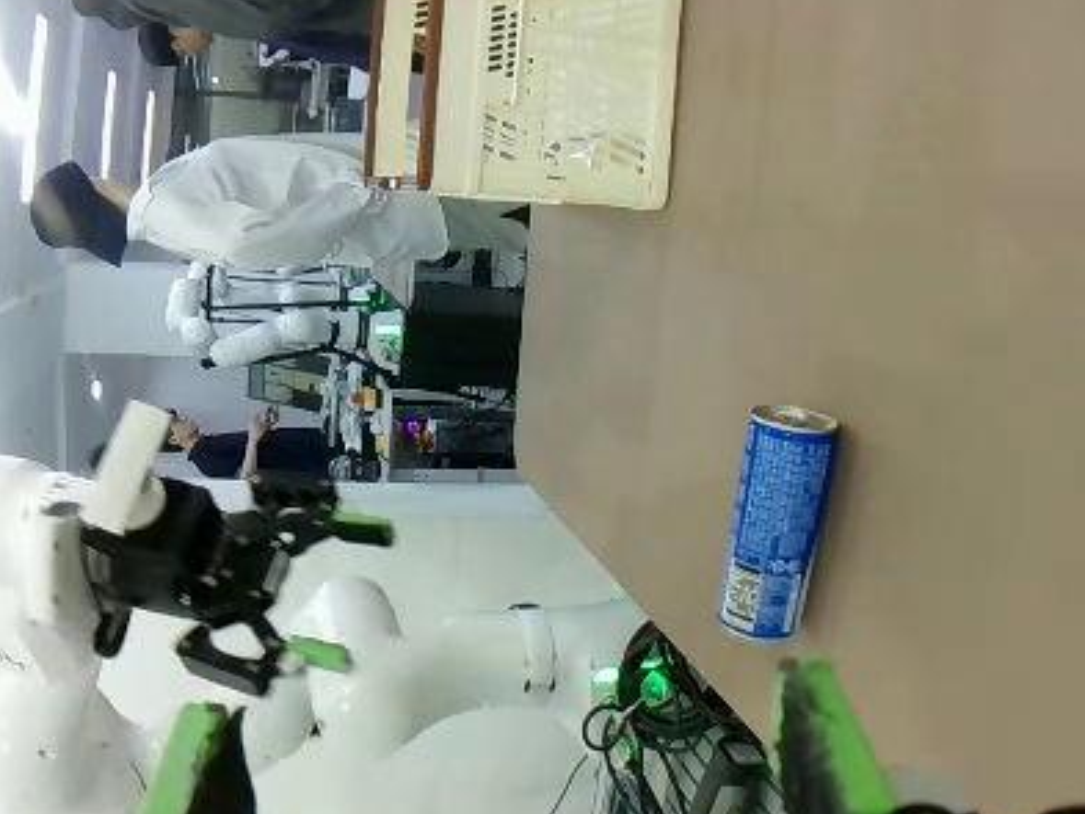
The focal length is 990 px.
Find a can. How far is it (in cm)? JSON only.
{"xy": [777, 522], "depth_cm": 55.2}
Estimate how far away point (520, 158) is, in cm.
74.9
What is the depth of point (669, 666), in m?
1.018
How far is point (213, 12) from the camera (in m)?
1.720
